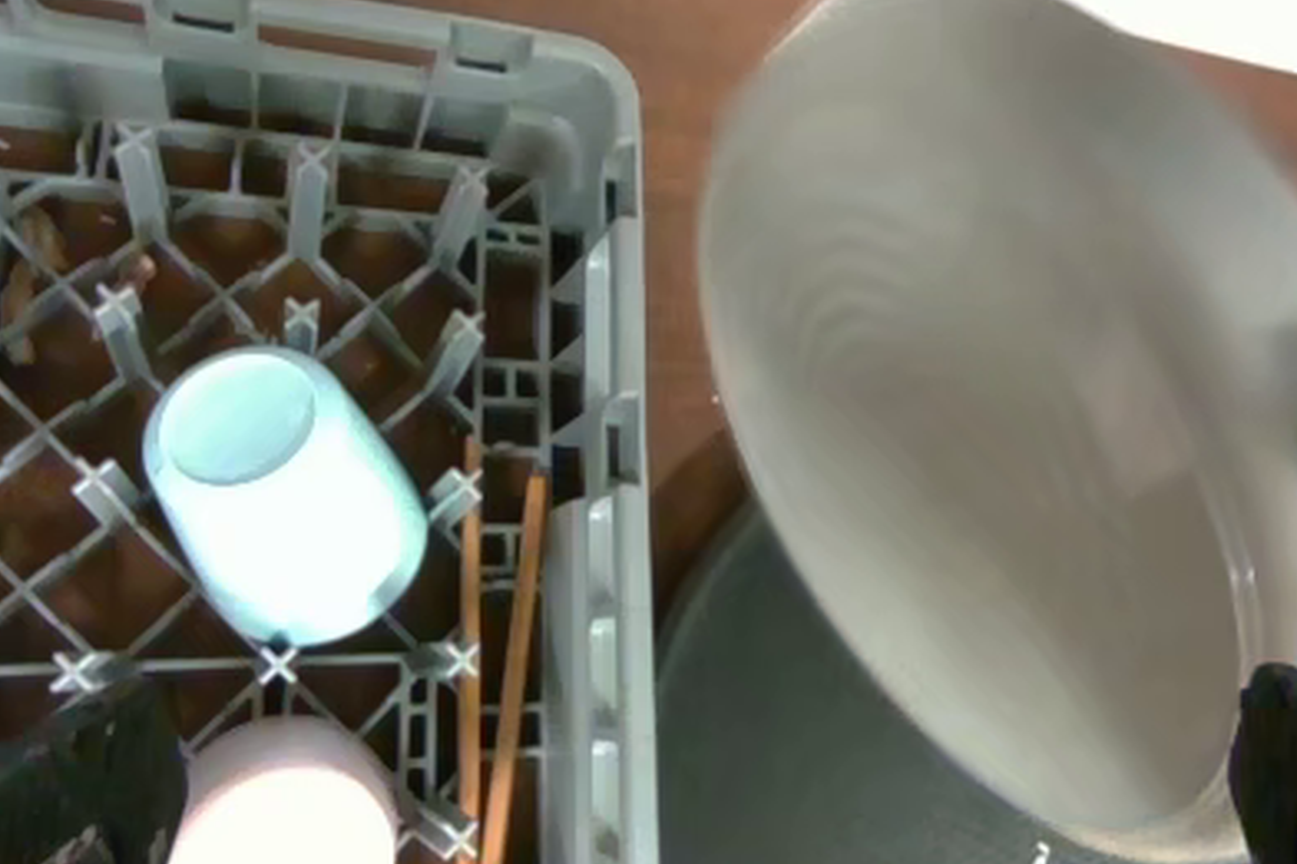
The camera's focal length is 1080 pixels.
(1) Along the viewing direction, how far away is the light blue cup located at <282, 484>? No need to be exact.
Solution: Somewhere near 12 inches.
